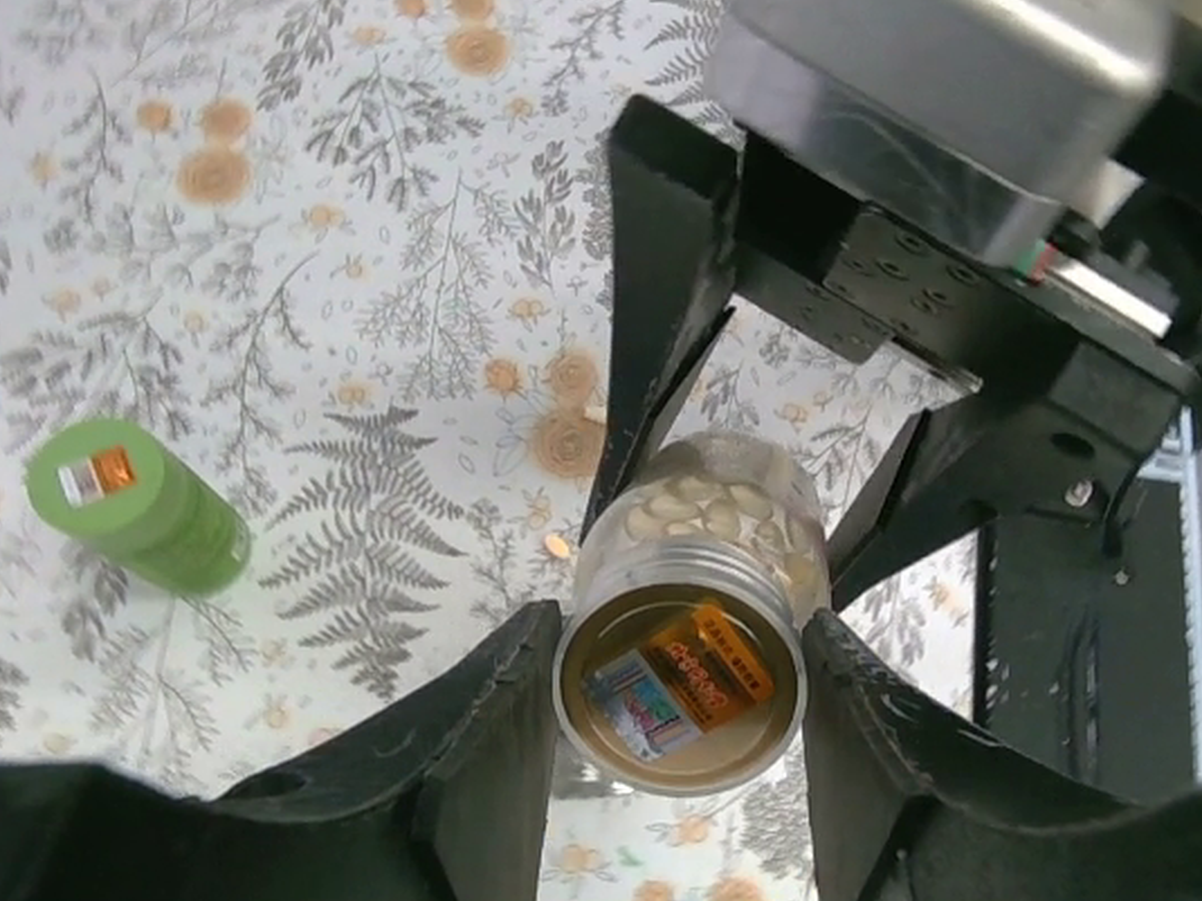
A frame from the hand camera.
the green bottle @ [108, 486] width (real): 4.9 centimeters
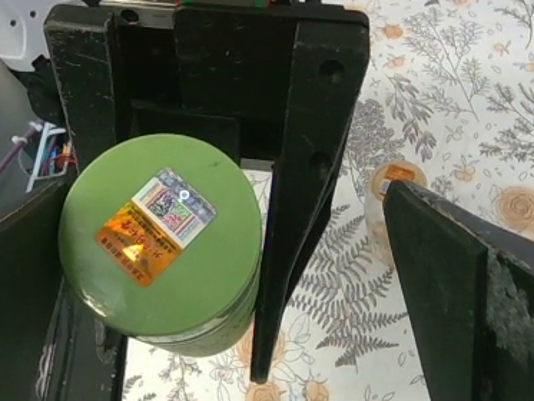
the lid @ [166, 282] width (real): 4.8 centimeters
